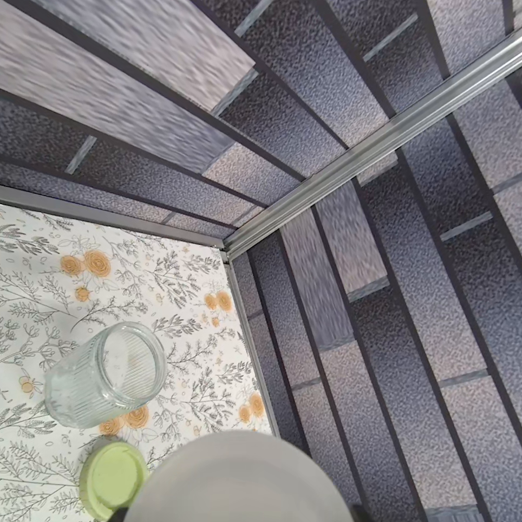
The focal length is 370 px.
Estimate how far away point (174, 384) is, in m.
0.552
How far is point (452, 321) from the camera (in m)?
0.577
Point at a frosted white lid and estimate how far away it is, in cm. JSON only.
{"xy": [237, 498], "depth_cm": 8.3}
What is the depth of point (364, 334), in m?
0.668
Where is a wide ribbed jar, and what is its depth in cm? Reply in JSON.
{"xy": [105, 376], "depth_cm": 32.2}
